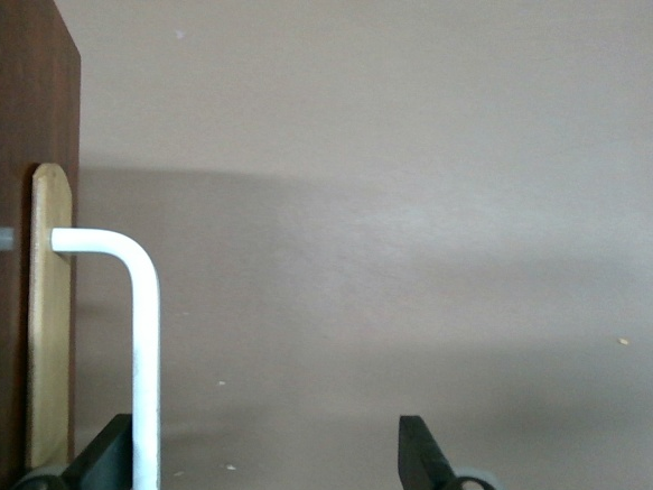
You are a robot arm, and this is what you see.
**Question:** Fingertips to the white bar handle located at 66,240, what's the distance?
**Answer:** 3.9 inches

